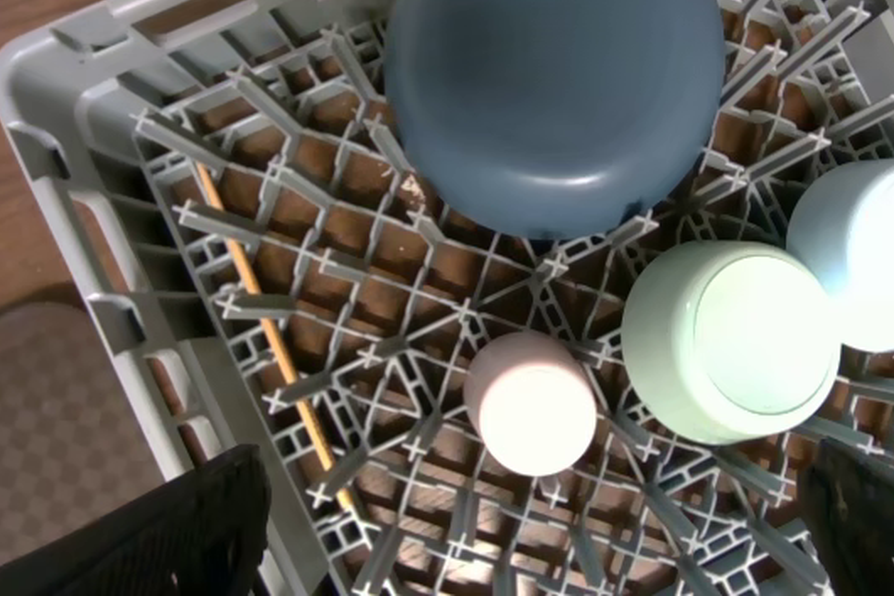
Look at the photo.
1. Which direction and how far sideways to align the fingertips with the grey rack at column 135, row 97, in m?
0.239m left
2. Looking at the gripper, is the blue bowl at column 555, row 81 off to its left or its right?
right
3. Quick check: fingertips to the grey rack, along the approach axis, how far, in m?
0.274m
4. Give the along-axis distance from the fingertip plane to the blue bowl. [m]
0.227m
